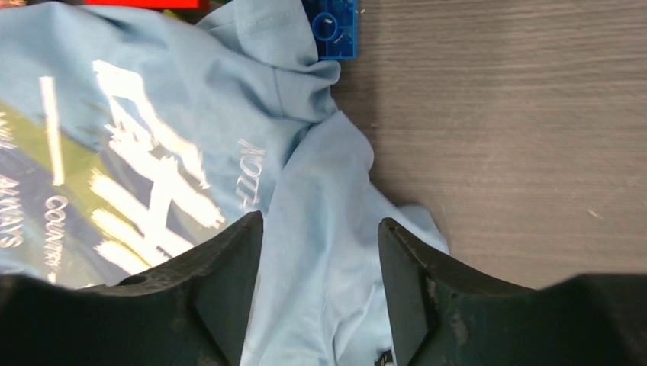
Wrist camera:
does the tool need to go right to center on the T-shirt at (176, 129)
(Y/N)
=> N
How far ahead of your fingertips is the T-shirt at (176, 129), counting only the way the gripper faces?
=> 0.067 m
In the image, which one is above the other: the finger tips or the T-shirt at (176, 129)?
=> the T-shirt at (176, 129)
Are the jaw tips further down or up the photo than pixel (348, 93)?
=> down
